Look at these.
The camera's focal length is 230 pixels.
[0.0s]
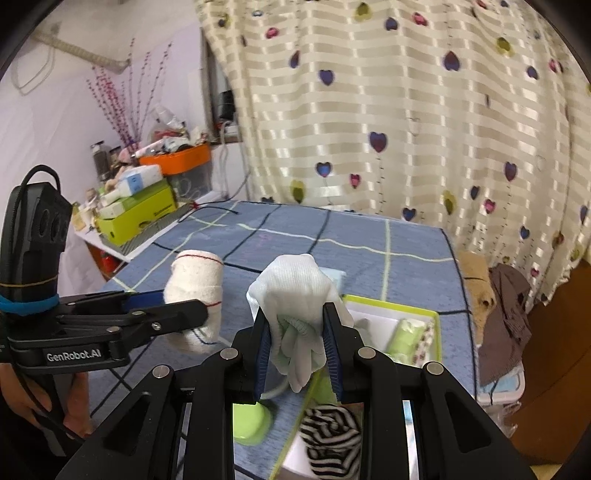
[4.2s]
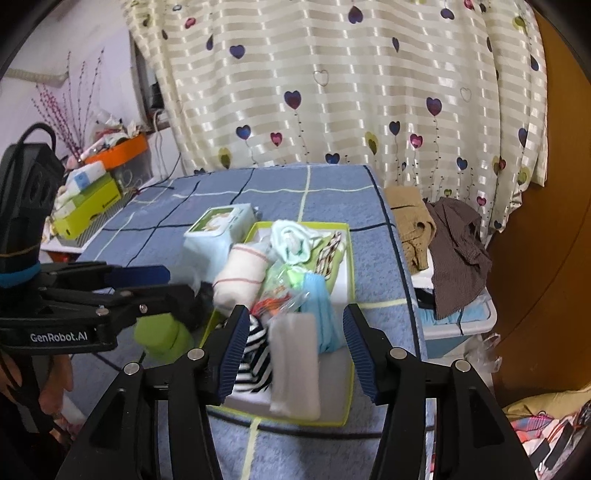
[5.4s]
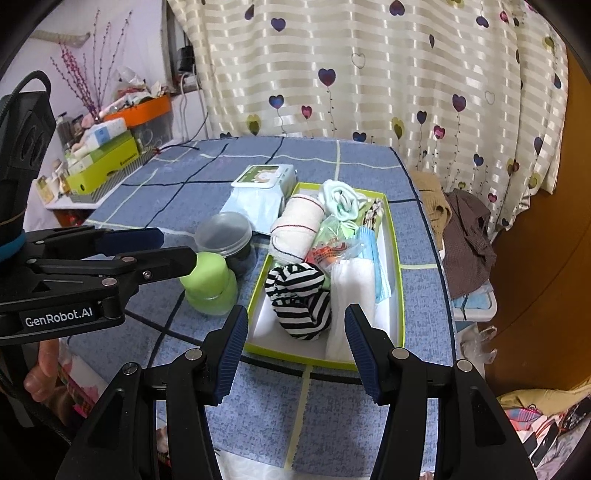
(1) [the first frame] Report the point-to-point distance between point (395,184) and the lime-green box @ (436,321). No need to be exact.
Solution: 46 cm.
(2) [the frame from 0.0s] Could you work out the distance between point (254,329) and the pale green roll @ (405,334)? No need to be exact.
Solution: 26 cm.
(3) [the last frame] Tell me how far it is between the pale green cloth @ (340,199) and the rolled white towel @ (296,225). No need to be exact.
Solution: 9 cm.
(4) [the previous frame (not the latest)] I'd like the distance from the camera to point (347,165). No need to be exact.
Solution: 61 cm.
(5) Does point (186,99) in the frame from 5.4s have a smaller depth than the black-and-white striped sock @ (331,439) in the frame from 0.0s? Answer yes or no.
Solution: No.
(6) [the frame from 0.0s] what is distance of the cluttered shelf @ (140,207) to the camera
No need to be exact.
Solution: 61 cm.
